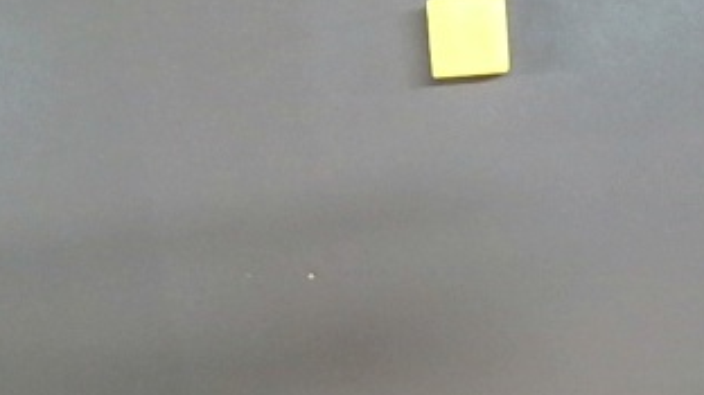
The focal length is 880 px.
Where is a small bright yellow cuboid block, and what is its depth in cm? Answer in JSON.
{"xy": [470, 48], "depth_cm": 55.6}
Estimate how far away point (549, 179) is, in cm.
60.7
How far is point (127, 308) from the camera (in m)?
0.636
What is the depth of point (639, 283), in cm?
61.7
